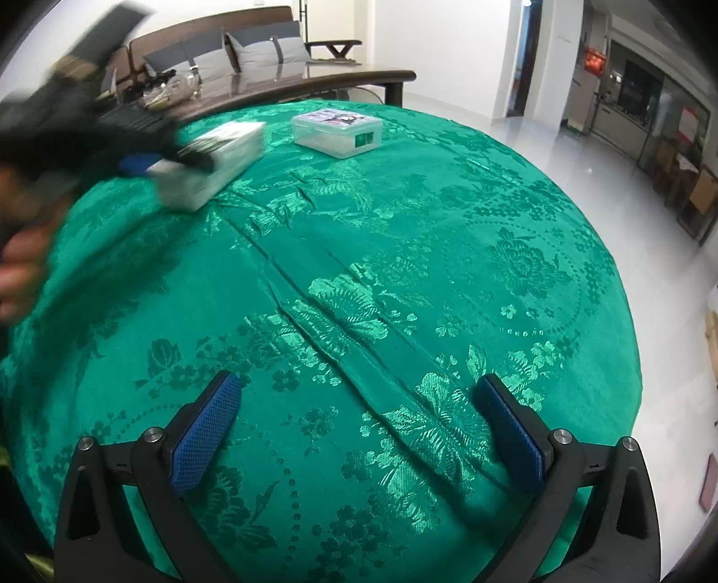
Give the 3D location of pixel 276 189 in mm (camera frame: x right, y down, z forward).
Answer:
(-66, -82, 208)

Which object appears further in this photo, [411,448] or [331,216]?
[331,216]

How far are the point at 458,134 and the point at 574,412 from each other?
35.4 cm

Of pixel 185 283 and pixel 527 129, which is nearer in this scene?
pixel 185 283

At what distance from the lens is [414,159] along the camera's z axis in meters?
0.252

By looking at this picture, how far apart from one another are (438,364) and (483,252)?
3.51 inches

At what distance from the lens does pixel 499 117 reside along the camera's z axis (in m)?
1.935

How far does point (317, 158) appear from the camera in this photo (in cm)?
24.9

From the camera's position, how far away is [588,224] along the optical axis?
0.661 feet

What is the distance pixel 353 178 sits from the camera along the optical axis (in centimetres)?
22.1

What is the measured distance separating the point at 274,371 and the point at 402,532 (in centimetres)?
8.2

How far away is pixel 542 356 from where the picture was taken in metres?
0.114

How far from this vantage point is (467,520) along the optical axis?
2.68 inches

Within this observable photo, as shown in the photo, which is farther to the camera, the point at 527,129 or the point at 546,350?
the point at 527,129

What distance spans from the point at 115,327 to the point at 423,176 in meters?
0.263

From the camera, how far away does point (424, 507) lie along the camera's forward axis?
0.074m

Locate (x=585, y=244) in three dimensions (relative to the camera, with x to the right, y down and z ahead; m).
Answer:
(0.192, -0.041, 0.178)
